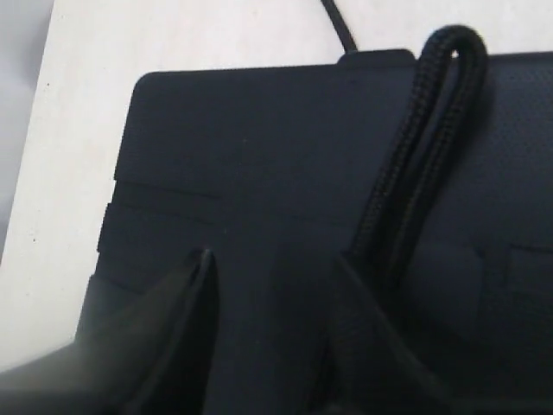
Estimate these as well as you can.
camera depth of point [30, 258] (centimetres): 35
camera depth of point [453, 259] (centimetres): 13
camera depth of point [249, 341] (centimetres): 16
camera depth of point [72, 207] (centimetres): 34
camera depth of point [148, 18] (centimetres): 33
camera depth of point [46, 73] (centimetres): 39
